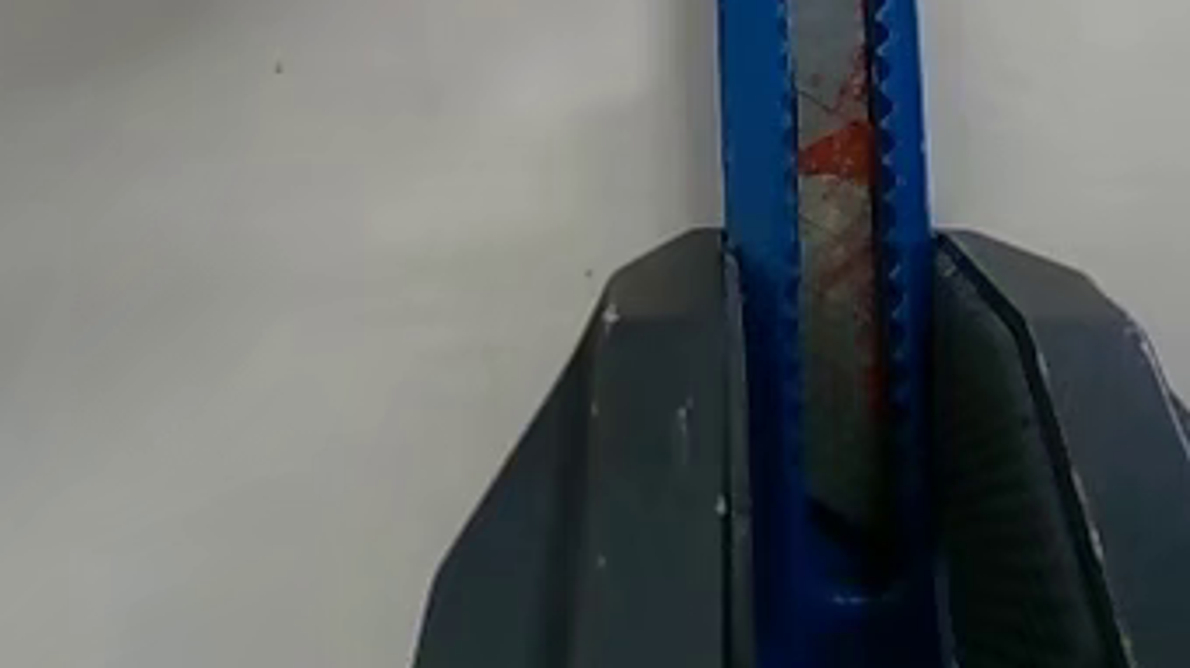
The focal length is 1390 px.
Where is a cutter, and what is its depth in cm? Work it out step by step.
Position in the image: (813, 47)
Endpoints: (720, 73), (919, 63)
Size in the image = √((919 − 720)² + (73 − 63)²) = 199 px
Physical size ≈ 1.5 cm
Distance from the camera = focal length × physical size ÷ size in the image = 1390 × 1.5 ÷ 199 = 10.5 cm
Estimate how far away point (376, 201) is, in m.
0.10
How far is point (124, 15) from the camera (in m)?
0.11
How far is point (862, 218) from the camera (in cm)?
9.7
